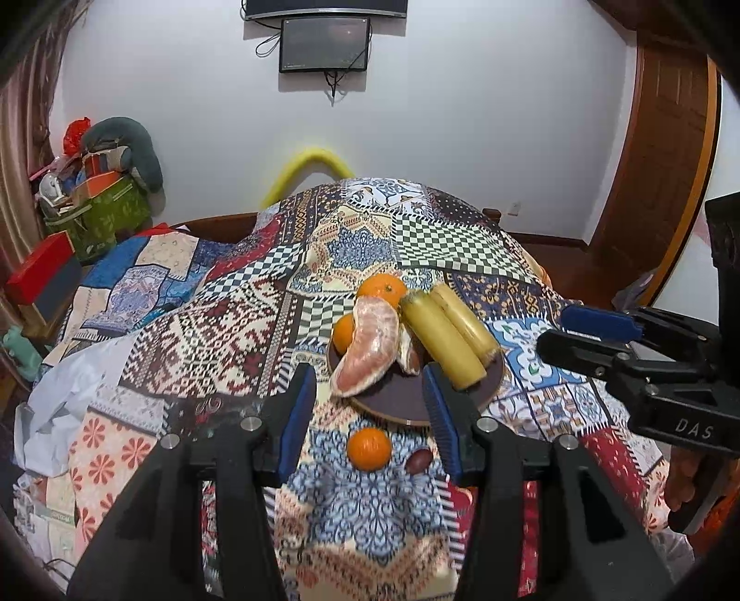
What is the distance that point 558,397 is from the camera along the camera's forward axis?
258 millimetres

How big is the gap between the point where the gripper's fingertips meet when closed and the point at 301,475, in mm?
135

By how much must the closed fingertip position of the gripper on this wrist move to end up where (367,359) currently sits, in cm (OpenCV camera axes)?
(-0.3, 2.0, 11.9)

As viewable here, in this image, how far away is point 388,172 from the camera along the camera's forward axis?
140.4 centimetres

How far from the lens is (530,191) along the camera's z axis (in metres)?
1.57

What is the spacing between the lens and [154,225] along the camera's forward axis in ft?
4.32

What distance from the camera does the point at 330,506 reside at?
0.577 ft

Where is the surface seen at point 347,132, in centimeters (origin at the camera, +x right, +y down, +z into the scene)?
(-11.5, -81.1, 122.8)

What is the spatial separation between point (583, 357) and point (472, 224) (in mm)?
564

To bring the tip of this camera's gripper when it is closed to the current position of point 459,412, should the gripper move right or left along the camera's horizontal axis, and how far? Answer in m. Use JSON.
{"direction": "right", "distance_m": 0.029}

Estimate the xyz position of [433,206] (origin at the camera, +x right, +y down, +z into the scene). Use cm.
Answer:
(14.5, -21.2, 62.5)

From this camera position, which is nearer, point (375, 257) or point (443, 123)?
point (375, 257)

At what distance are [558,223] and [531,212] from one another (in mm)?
327

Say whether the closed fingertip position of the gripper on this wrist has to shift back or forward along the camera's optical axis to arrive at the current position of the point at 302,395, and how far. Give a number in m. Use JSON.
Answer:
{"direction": "back", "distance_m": 0.035}

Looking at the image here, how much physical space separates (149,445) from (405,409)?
0.27 meters

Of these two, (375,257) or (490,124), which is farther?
(490,124)

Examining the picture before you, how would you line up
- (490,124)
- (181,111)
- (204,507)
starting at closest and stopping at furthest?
(204,507) < (181,111) < (490,124)

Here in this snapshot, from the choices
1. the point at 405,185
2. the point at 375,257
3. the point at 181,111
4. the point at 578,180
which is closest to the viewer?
the point at 375,257

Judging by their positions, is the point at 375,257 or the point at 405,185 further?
the point at 405,185

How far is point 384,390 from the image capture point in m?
0.27

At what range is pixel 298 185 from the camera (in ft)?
4.45

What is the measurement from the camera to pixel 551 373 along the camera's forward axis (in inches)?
11.28

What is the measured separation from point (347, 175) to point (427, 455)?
4.567ft

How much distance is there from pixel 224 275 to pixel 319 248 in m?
0.19

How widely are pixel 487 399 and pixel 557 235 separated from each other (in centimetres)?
217.4

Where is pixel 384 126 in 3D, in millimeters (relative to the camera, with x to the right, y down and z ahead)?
(67, -853, 1230)

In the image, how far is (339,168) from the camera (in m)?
1.33
